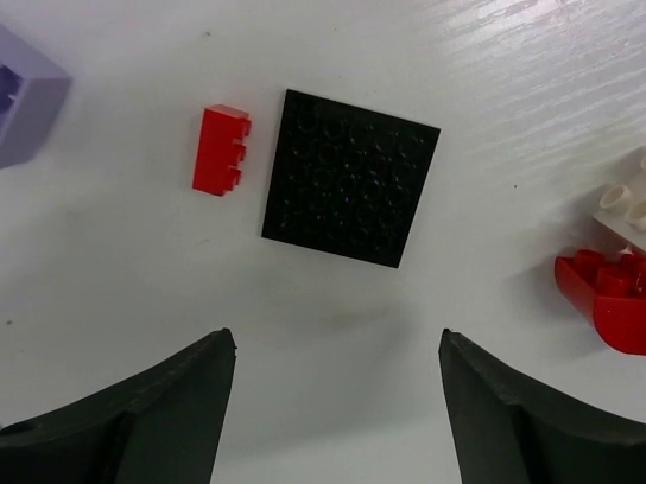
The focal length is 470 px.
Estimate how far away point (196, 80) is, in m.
0.139
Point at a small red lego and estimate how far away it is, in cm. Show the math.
Pixel: (226, 125)
Opposite edges: (212, 194), (229, 107)
Span in pixels = √((229 − 212)² + (194 − 107)²) = 89 px
Actual span ≈ 2.6 cm
Depth = focal length × actual span ÷ span in pixels = 470 × 2.6 ÷ 89 = 13.7 cm
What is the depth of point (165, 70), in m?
0.138
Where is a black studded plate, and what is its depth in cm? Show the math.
Pixel: (349, 169)
Opposite edges: (275, 163), (419, 199)
Span in pixels = √((419 − 275)² + (199 − 163)²) = 148 px
Actual span ≈ 4.8 cm
Depth = focal length × actual span ÷ span in pixels = 470 × 4.8 ÷ 148 = 15.2 cm
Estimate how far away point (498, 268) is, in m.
0.164
